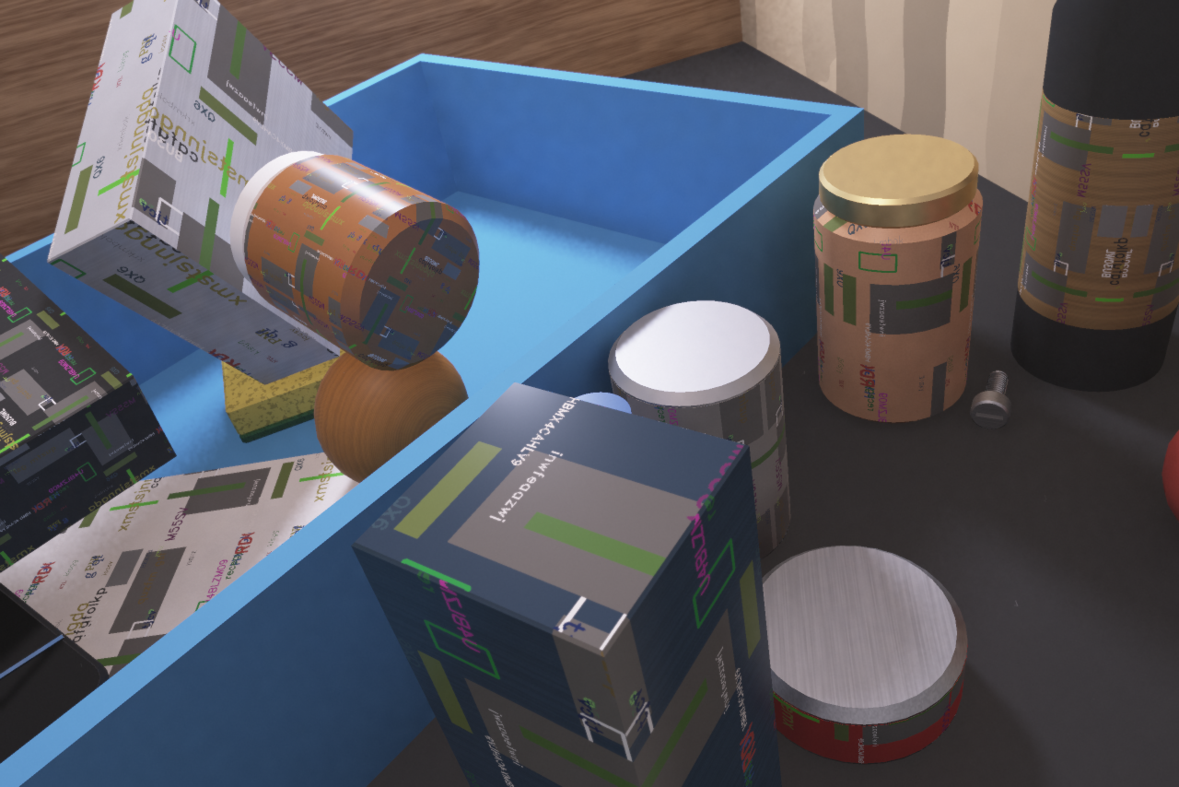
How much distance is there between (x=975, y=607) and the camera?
0.394m

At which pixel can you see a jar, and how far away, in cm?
(356, 257), 40.4 cm

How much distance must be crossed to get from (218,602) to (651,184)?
44.3 centimetres

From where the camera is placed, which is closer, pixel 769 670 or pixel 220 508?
pixel 769 670

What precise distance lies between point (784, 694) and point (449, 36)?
0.764 metres

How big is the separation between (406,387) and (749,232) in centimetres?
19.2

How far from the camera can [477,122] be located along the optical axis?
2.446 feet

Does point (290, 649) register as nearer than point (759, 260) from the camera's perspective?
Yes

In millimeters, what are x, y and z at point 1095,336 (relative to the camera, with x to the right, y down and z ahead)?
(256, -29, 464)

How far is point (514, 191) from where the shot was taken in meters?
0.766

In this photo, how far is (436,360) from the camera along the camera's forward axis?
0.483m

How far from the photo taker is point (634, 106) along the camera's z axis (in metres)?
0.623

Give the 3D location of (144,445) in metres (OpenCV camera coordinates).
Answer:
(-0.216, 0.025, 0.446)

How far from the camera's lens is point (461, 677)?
0.757ft

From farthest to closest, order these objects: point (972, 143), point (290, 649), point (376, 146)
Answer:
point (376, 146)
point (972, 143)
point (290, 649)

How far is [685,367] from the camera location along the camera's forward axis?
1.249 ft

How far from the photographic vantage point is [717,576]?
0.221 metres

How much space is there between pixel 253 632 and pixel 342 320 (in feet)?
0.501
